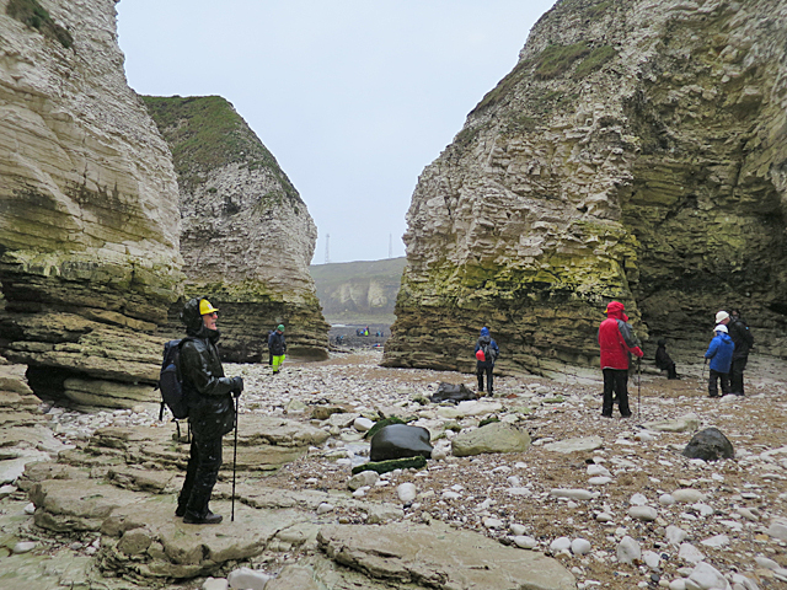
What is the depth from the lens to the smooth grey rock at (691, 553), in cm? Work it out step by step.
Edges: (679, 545), (703, 559)
Physical size across the line of sight ≈ 21.8 cm
Size in pixels = √((703 - 679)² + (559 - 545)²) = 28 px
Focal length ≈ 400 px
Depth = focal length · physical size / size in pixels = 400 · 21.8 / 28 = 311.4 cm
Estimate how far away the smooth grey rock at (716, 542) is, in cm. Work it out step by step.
Edges: (700, 544), (728, 538)
Physical size across the line of sight ≈ 23.3 cm
Size in pixels = √((728 - 700)² + (544 - 538)²) = 29 px
Depth = focal length · physical size / size in pixels = 400 · 23.3 / 29 = 321.4 cm
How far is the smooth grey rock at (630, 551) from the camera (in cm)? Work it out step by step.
Edges: (628, 536), (628, 564)
Physical size across the line of sight ≈ 22.5 cm
Size in pixels = 564 - 536 = 28 px
Depth = focal length · physical size / size in pixels = 400 · 22.5 / 28 = 321.4 cm
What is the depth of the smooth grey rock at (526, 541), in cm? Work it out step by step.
Edges: (512, 540), (537, 544)
Physical size across the line of sight ≈ 22.2 cm
Size in pixels = √((537 - 512)² + (544 - 540)²) = 25 px
Depth = focal length · physical size / size in pixels = 400 · 22.2 / 25 = 355.2 cm
